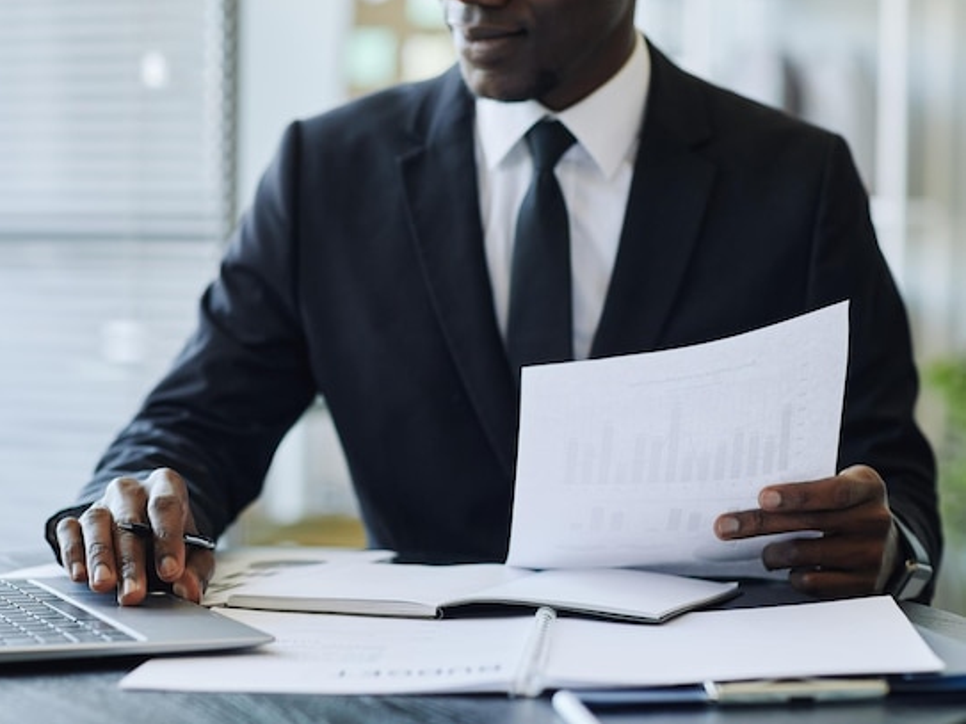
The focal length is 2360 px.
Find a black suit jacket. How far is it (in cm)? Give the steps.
Pixel: (431, 322)
Edges: (104, 458), (872, 244)
Apparent size = √((872 − 104)² + (458 − 244)²) = 797 px
True size ≈ 72.8 cm
Depth = focal length × true size ÷ apparent size = 2360 × 72.8 ÷ 797 = 215.6 cm
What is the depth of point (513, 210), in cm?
217.1
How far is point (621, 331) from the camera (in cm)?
209.2
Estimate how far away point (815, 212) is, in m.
2.128
